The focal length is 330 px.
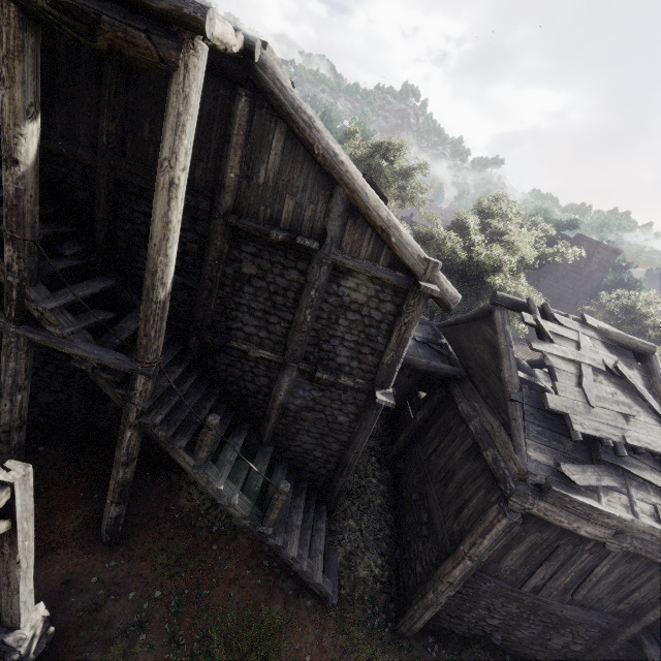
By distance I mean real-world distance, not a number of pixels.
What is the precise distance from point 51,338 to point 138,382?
169 cm

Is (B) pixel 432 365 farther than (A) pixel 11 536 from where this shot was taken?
Yes

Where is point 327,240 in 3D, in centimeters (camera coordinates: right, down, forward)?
(-6, -199, 728)

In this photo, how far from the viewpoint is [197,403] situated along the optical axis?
8.02 meters

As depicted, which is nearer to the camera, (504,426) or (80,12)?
(80,12)

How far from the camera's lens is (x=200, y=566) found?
26.9ft

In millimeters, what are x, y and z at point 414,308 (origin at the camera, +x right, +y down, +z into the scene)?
(1972, -520, 7742)

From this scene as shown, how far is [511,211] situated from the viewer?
2008 cm

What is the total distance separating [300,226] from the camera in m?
7.34

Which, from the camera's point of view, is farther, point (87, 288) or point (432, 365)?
point (432, 365)

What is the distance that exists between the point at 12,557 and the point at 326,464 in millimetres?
6800

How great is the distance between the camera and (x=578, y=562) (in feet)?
25.4

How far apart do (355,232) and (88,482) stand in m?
9.53

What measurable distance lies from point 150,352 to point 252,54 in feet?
18.3

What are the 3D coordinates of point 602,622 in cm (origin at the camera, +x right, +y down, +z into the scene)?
(688, 737, 835)

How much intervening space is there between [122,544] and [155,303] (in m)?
6.49

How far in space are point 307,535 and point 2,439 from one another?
7.25 m

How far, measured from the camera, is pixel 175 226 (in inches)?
210

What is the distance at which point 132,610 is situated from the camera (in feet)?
23.4

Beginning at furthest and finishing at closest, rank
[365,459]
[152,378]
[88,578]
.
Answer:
[365,459] > [88,578] > [152,378]

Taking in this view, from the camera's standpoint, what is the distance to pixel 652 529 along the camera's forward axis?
730 cm

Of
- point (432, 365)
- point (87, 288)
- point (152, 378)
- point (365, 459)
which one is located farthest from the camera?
point (365, 459)

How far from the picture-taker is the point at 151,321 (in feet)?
19.1
